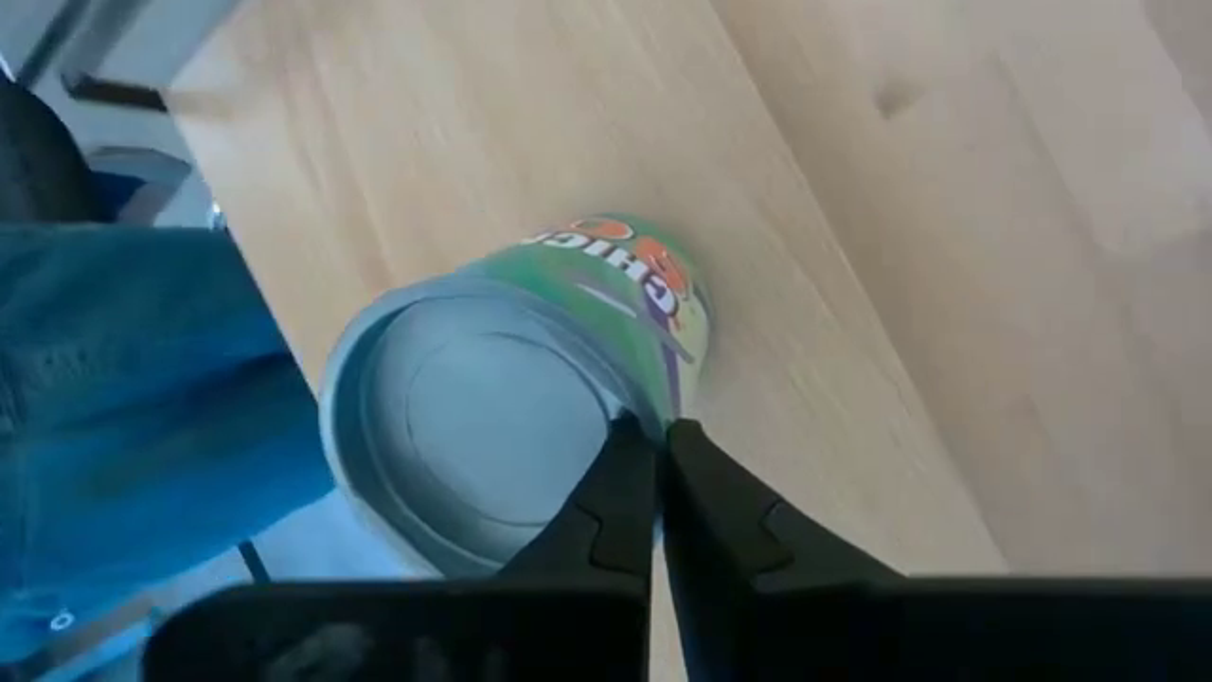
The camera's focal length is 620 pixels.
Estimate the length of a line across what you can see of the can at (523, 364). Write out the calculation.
Actual size ≈ 9.8 cm
Edge pixels: (355, 500), (675, 243)
Size in the image = sqrt((675 - 355)^2 + (500 - 243)^2) = 410 px
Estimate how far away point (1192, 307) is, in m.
0.25
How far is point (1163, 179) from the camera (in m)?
0.24
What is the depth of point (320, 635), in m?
0.03
